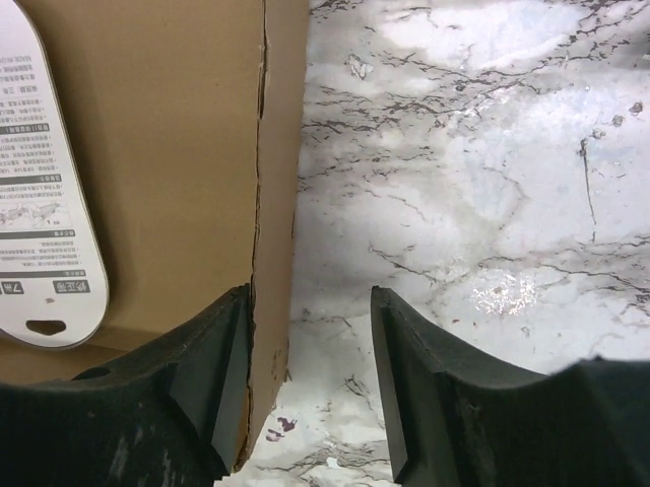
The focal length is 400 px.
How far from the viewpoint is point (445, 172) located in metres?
0.17

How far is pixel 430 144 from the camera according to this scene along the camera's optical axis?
0.17m

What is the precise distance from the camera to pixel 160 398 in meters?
0.07

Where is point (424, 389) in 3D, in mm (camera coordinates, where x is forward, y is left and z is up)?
(74, -18, -27)

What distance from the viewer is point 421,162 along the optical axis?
173 mm

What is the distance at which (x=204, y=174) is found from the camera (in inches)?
7.28

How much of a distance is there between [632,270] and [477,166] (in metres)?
0.08

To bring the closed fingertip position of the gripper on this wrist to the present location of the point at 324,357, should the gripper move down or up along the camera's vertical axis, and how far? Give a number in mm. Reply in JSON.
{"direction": "down", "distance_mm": 37}

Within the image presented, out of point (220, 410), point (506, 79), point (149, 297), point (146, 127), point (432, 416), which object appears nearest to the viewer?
point (432, 416)

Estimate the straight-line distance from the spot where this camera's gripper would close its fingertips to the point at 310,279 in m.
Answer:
0.04

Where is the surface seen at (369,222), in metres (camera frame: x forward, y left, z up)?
(0.183, -0.019, 0.011)

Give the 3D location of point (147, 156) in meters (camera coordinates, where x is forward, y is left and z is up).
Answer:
(0.186, 0.085, 0.042)

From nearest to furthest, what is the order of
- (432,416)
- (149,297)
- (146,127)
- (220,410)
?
(432,416) → (220,410) → (146,127) → (149,297)

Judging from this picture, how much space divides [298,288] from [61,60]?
15.2 centimetres

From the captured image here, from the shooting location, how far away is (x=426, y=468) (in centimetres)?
7.6

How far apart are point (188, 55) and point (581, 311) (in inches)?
8.28

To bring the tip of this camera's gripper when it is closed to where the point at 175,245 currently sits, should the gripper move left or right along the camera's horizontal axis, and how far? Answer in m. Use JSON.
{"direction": "left", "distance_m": 0.069}

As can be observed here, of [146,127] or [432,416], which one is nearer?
[432,416]

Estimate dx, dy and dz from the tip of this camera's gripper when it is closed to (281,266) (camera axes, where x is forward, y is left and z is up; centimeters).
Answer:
(2.3, 1.4, 1.1)

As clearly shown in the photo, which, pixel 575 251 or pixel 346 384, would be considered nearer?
pixel 575 251

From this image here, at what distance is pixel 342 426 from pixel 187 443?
0.15 m

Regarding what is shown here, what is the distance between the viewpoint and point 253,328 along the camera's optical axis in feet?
0.46

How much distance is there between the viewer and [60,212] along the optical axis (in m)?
0.18

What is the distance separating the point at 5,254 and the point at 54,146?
6.2cm

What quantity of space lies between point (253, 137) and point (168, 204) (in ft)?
0.18

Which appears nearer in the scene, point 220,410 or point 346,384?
point 220,410

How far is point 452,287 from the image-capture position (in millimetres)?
185
